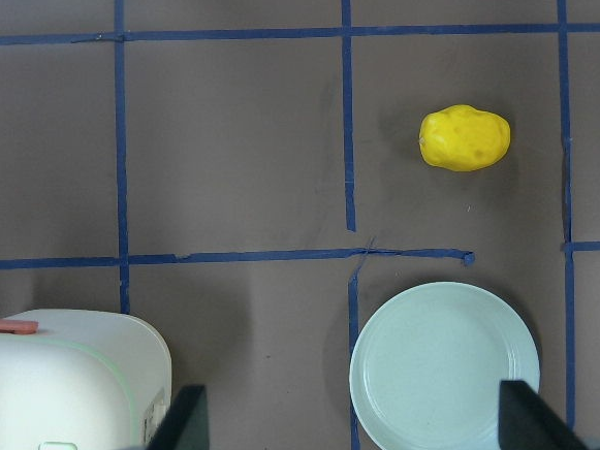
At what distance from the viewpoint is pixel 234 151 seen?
0.515 meters

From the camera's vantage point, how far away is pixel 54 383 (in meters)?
0.342

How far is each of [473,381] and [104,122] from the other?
0.484 m

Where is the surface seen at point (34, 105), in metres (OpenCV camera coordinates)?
(-0.283, -0.127, 0.516)

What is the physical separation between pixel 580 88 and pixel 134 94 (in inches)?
19.07

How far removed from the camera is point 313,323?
0.520 metres

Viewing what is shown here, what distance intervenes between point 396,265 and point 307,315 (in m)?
0.110

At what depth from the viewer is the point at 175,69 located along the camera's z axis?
1.684 feet

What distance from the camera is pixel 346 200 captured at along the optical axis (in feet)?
1.690

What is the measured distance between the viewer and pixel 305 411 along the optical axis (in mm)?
523

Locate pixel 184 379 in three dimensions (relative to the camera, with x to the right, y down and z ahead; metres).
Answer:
(-0.125, 0.167, 0.523)

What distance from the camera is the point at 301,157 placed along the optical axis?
20.25 inches

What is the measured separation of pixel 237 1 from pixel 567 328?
506mm

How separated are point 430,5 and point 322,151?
0.644 ft

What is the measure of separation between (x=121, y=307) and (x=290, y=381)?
199 millimetres

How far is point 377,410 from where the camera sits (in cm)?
50.8

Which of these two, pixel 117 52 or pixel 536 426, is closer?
pixel 536 426

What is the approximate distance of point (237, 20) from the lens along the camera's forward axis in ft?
1.675

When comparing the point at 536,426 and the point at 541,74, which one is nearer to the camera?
the point at 536,426

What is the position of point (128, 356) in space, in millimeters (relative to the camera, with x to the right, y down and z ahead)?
(-143, 110, 406)
